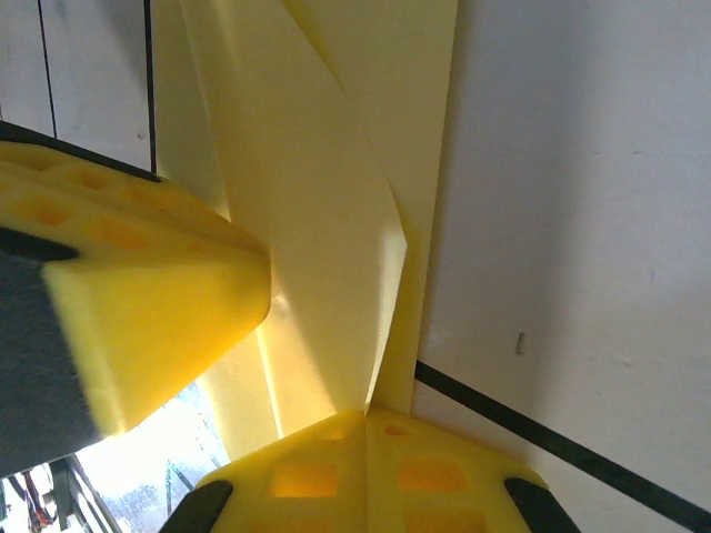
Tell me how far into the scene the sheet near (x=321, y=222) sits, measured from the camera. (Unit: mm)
91 mm

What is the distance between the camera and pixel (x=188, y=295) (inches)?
3.0 in

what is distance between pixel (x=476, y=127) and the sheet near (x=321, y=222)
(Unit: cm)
3.7 cm

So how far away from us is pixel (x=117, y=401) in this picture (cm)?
7.3 cm

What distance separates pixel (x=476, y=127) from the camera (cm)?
6.7 cm

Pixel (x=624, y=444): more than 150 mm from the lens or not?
nope

